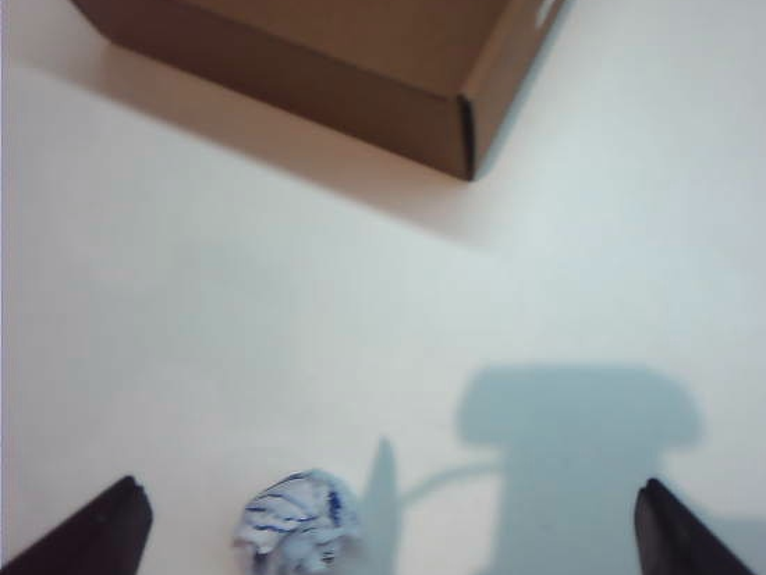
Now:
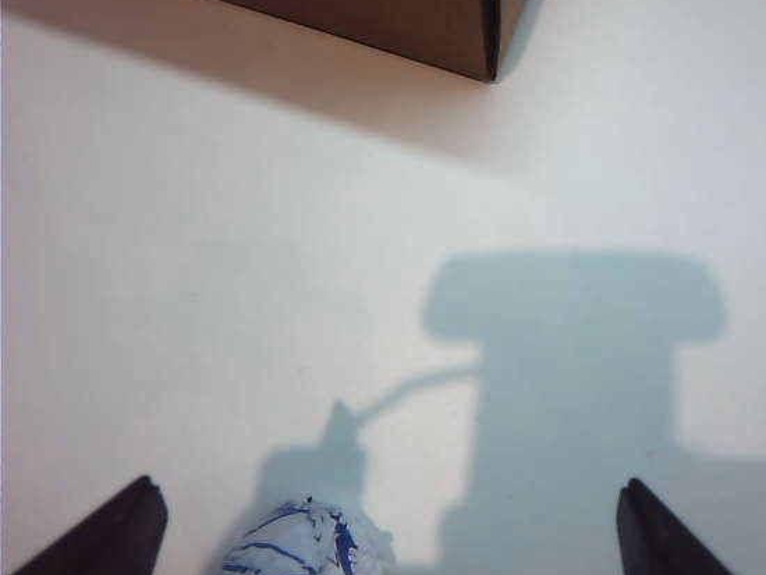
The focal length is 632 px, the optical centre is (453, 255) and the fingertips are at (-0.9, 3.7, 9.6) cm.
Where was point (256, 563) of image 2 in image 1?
[271, 506]
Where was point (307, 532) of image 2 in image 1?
[309, 490]
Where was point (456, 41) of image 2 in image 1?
[443, 152]
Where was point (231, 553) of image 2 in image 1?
[252, 501]
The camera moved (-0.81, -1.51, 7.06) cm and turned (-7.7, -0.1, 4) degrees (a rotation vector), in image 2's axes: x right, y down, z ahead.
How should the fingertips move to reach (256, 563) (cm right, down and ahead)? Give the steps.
Same point in image 1: (271, 506)
Lens distortion: small
Without the rotation = (271, 506) rotated by (7.7, 0.1, -4) degrees = (294, 423)
Shift in y = 423 - 563 = -140 px
Pixels from centre = 423 - 255 = 168 px
Depth = (focal length · move down - pixels from centre · move ahead) / shift = (632 · (-1.51) - 168 · 7.06) / (-140) = (-954.32 - 1186.08) / (-140) = -2140.4 / (-140) = 15.3 cm
Right of the camera = (x - centre x) · depth / focal length = (256 - 453) · 15.3 / 632 = -4.8 cm
Down from the camera = (y - centre y) · depth / focal length = (563 - 255) · 15.3 / 632 = 7.5 cm
From the fingertips = (right, down, depth) - fingertips = (-4.8, 7.5, 15.3) - (-0.9, 3.7, 9.6) = (-3.9, 3.8, 5.7) cm
Between the fingers? no
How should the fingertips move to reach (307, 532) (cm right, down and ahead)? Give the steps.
Same point in image 1: (309, 490)
Lens distortion: small
Without the rotation = (309, 490) rotated by (7.7, 0.1, -4) degrees = (329, 406)
Shift in y = 406 - 532 = -126 px
Pixels from centre = 406 - 255 = 151 px
Depth = (focal length · move down - pixels from centre · move ahead) / shift = (632 · (-1.51) - 151 · 7.06) / (-126) = (-954.32 - 1066.06) / (-126) = -2020.38 / (-126) = 16.0 cm
Right of the camera = (x - centre x) · depth / focal length = (307 - 453) · 16.0 / 632 = -3.7 cm
Down from the camera = (y - centre y) · depth / focal length = (532 - 255) · 16.0 / 632 = 7.0 cm
From the fingertips = (right, down, depth) - fingertips = (-3.7, 7.0, 16.0) - (-0.9, 3.7, 9.6) = (-2.8, 3.3, 6.4) cm
Between the fingers? no
